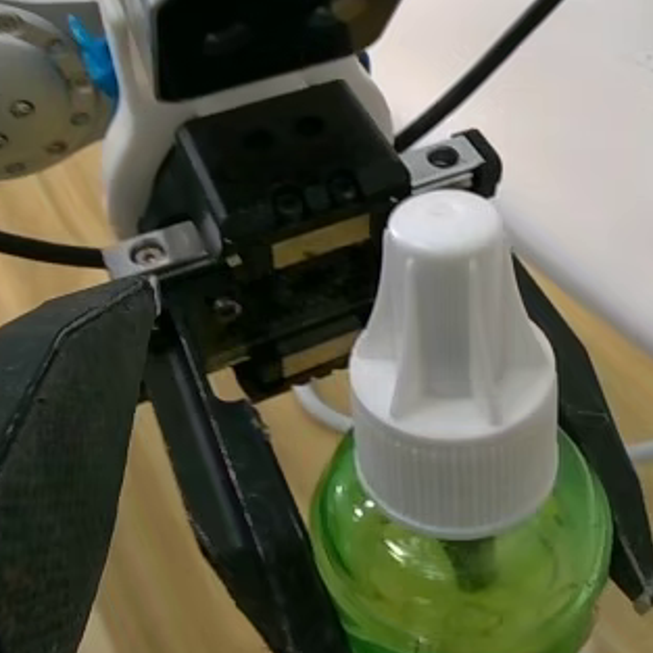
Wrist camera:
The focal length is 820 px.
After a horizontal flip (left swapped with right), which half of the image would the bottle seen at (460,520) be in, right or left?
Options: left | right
left
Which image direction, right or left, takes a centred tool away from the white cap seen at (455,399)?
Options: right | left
left
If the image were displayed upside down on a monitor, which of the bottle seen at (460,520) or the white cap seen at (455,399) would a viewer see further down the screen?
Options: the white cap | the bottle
the white cap
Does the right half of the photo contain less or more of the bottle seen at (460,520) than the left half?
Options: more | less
more
